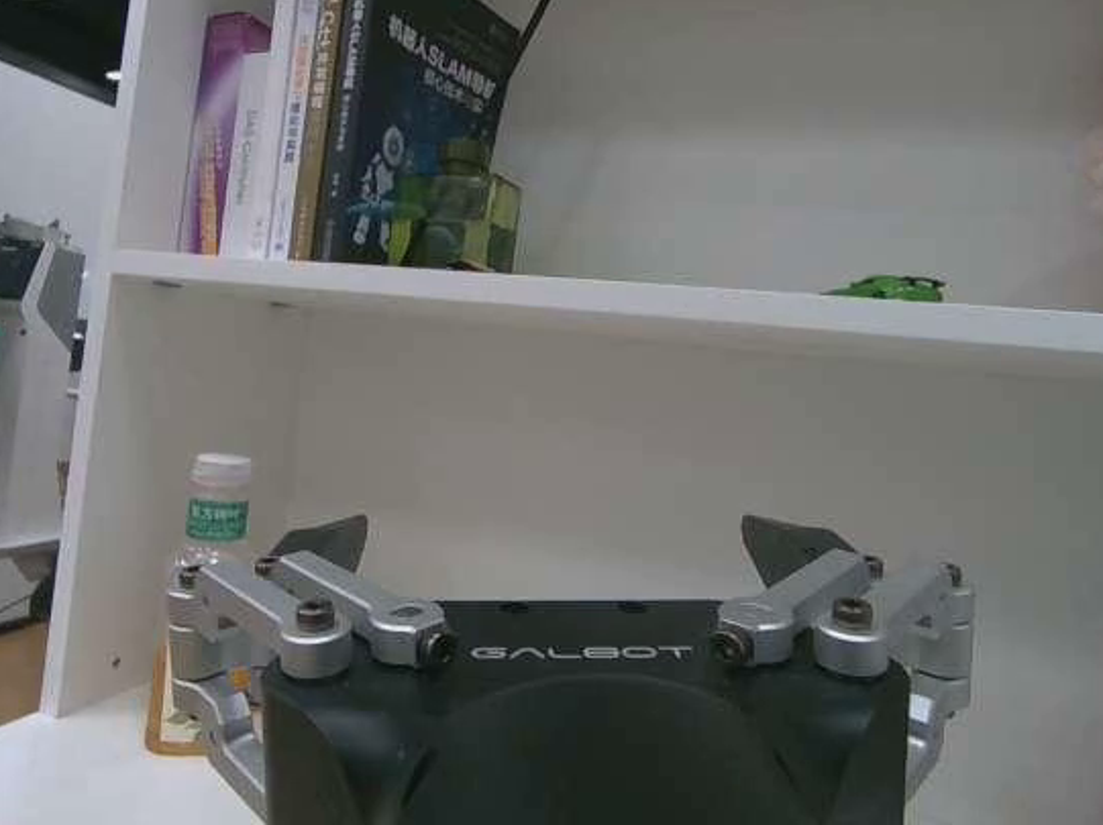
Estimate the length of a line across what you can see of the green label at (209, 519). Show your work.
Physical span: about 3.9 cm
Opposite edges: (189, 518), (246, 523)
Span in the image = sqrt((246 - 189)^2 + (523 - 518)^2) = 57 px
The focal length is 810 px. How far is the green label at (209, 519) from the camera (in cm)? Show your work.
Distance = focal length * physical span / span in the image = 810 * 3.9 / 57 = 55.4 cm
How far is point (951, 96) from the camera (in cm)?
60.4
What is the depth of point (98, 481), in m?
0.59
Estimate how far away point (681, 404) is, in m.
0.66
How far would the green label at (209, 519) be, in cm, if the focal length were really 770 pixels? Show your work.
Distance = focal length * physical span / span in the image = 770 * 3.9 / 57 = 52.7 cm
